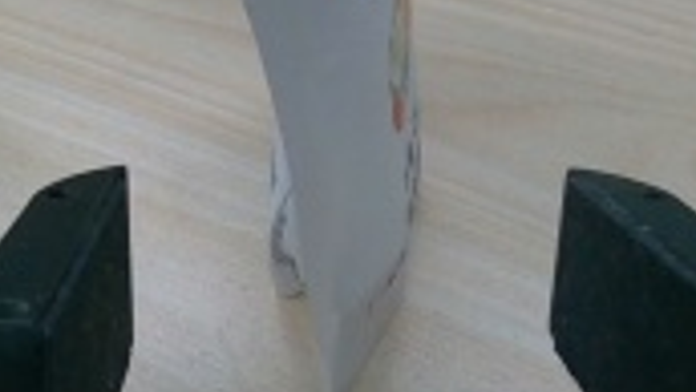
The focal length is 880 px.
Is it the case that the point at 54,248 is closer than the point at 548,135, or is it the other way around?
the point at 54,248

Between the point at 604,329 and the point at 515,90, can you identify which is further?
the point at 515,90

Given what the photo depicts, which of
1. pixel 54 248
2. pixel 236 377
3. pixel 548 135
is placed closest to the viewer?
pixel 54 248

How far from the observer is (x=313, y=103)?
0.107 metres

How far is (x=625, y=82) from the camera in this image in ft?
0.771

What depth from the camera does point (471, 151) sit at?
220mm

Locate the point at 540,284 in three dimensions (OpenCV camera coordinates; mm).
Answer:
(41, 19, 194)

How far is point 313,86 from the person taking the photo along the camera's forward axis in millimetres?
105

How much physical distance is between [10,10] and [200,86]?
0.074m

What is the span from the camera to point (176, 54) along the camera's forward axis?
0.805ft

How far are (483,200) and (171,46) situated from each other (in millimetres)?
101

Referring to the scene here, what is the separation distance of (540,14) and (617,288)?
176mm

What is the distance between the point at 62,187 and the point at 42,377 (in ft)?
0.098

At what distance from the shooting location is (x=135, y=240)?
20.2 cm

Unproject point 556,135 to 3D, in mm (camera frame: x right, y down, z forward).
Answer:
(51, -15, 223)

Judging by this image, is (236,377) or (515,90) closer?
(236,377)

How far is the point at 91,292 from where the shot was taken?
0.261 feet

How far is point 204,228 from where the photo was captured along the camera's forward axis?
0.205 meters

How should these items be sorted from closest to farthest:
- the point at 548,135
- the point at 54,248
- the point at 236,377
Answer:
1. the point at 54,248
2. the point at 236,377
3. the point at 548,135

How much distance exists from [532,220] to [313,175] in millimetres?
102

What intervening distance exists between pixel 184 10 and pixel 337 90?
0.160 metres

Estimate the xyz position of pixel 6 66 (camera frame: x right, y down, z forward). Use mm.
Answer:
(-98, -37, 243)

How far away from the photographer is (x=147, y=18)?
25.7 cm
